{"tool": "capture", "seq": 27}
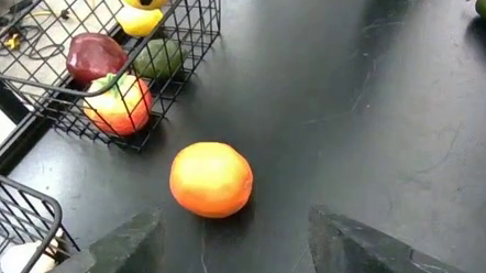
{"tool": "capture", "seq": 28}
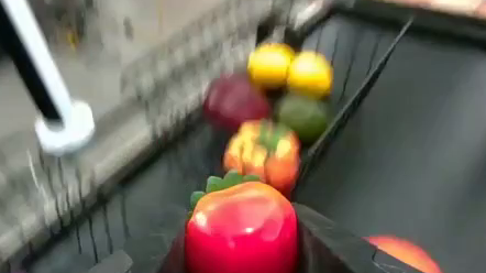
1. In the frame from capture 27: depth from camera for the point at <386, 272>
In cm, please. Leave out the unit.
6.9
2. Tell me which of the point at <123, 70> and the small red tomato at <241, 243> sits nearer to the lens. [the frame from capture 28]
small red tomato at <241, 243>
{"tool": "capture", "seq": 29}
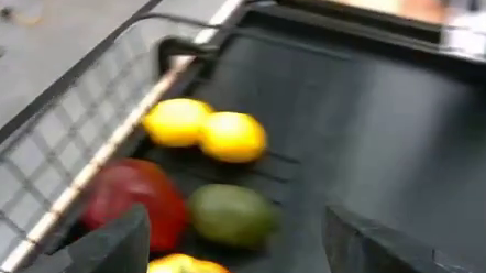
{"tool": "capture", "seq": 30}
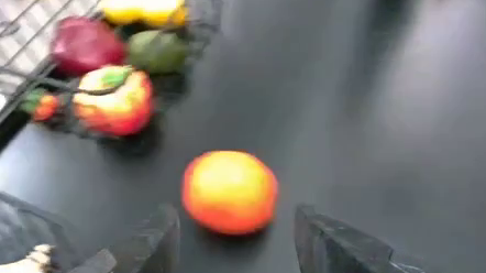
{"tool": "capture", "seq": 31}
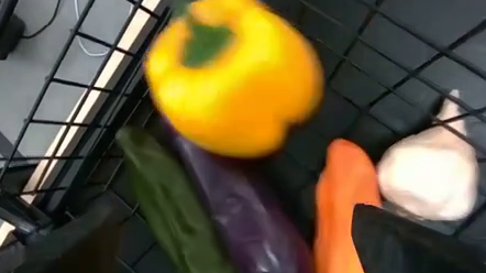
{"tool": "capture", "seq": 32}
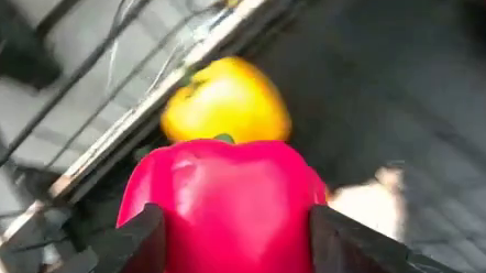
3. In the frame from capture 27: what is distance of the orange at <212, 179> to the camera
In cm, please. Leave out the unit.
30.5
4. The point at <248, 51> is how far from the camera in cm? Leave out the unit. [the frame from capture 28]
63.6
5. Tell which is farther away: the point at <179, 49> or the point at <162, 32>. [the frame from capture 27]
point at <162, 32>
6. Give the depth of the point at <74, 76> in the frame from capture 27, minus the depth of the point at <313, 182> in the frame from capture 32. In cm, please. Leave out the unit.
35.3
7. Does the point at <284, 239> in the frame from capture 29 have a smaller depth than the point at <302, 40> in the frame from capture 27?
yes
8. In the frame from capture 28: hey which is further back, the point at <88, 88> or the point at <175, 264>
point at <88, 88>
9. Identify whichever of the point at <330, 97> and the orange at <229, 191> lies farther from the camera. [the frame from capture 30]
point at <330, 97>
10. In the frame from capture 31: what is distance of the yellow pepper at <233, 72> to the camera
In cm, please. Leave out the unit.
15.4
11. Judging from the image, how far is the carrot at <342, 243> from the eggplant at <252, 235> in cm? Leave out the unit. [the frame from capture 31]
4.7
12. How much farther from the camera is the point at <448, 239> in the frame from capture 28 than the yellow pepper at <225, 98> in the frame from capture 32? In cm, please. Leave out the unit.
12.8
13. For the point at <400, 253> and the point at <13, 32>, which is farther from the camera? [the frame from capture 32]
point at <13, 32>
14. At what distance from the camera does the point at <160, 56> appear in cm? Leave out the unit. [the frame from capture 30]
42.2
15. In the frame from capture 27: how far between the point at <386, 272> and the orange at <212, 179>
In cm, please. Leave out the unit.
24.3
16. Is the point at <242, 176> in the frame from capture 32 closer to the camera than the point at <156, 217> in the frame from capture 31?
yes
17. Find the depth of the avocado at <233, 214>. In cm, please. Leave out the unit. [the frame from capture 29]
29.7
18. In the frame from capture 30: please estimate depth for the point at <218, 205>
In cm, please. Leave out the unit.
27.6
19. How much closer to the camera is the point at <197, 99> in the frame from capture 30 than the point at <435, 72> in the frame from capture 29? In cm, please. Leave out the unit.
7.0
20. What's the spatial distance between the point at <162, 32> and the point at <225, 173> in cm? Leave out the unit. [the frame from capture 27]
34.0
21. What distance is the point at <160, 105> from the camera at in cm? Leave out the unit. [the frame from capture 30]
42.2
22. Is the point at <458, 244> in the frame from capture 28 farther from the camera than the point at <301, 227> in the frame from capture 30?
yes
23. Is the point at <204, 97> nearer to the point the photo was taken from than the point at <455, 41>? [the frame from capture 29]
yes
